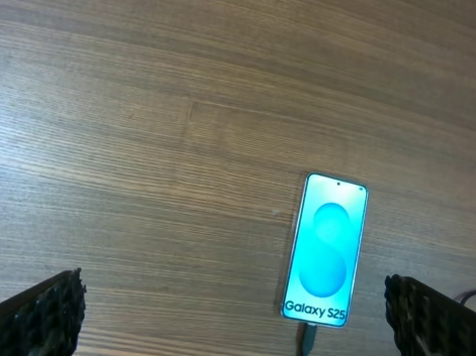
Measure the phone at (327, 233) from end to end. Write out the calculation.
Physical span ≈ 14.5 cm
Edge pixels: (313, 322), (337, 179)
Apparent span = √((337 - 313)² + (322 - 179)²) = 145 px
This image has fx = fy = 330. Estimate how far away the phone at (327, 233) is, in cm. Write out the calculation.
Depth = focal length × physical span / apparent span = 330 × 14.5 / 145 = 33.0 cm
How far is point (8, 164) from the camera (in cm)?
28.2
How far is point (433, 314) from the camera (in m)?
0.080
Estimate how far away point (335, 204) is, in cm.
33.7
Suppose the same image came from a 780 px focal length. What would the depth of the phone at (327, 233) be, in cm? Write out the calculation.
Depth = focal length × physical span / apparent span = 780 × 14.5 / 145 = 78.0 cm
